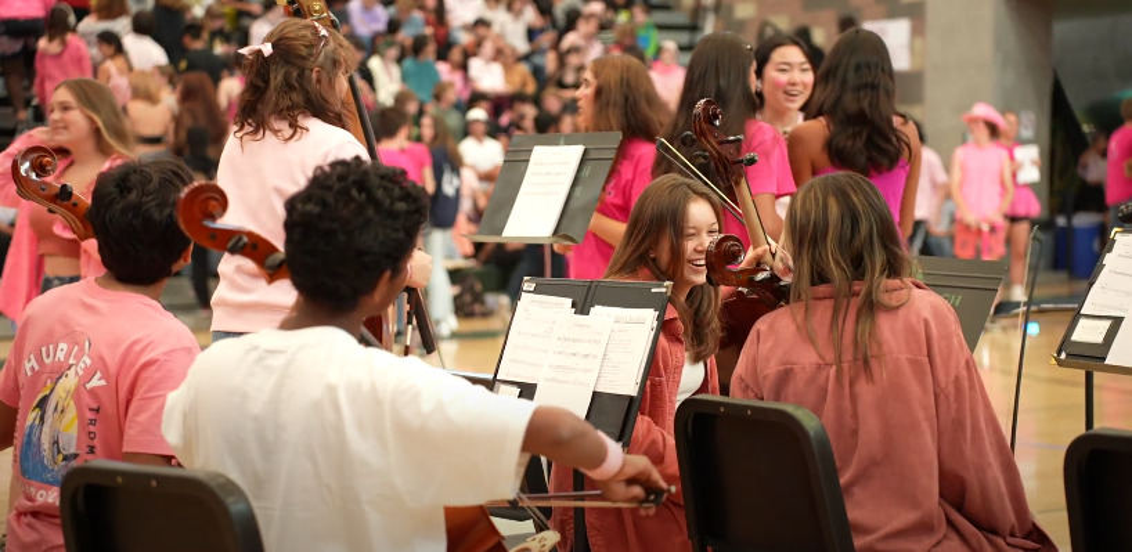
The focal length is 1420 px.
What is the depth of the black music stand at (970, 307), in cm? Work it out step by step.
Opposite edges: (970, 259), (970, 351)
Actual size ≈ 24.8 cm
Apparent size = 351 - 259 = 92 px
Depth = focal length · actual size / apparent size = 1420 · 24.8 / 92 = 382.8 cm
